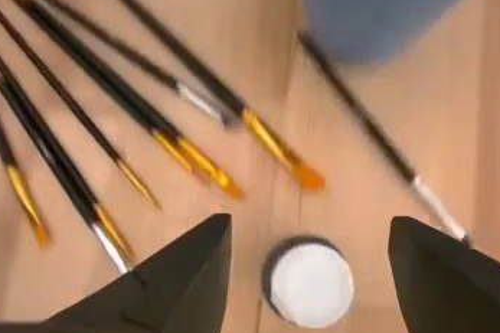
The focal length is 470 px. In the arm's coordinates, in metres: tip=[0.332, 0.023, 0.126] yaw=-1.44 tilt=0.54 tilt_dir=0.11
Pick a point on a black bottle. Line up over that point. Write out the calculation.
Black bottle: at (309, 281)
Where the gripper would land: (292, 237)
Gap right in the picture ~ 0.000 m
Gap up in the picture ~ -0.014 m
Picture right, in the arm's axes = (cos(yaw), sin(yaw)) = (cos(-1.44), sin(-1.44)) = (0.130, -0.991)
Picture up, in the arm's axes = (-sin(yaw), cos(yaw)) = (0.991, 0.130)
Move = gap right * picture right + gap up * picture up = 0.000 * (0.130, -0.991) + (-0.014) * (0.991, 0.130) = (-0.014, -0.002) m
Goal = tip + move = (0.332, 0.023) + (-0.014, -0.002) = (0.318, 0.021) m
Distance to move = sqrt((-0.014)**2 + (-0.002)**2) = 0.014 m
Lined up already (within 0.02 m)? 0.014 < 0.02, so yes
